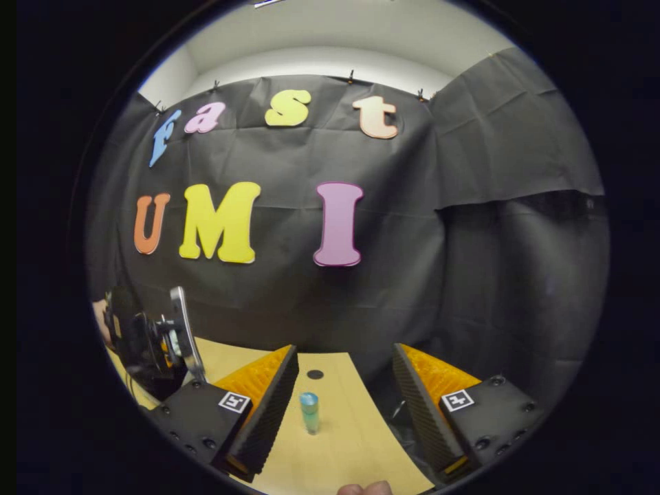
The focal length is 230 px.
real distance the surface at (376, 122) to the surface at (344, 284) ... 80cm
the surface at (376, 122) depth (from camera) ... 86cm
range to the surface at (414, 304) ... 83cm
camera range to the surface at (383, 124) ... 86cm
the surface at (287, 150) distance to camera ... 81cm
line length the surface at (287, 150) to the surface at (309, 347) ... 87cm
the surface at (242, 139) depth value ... 78cm
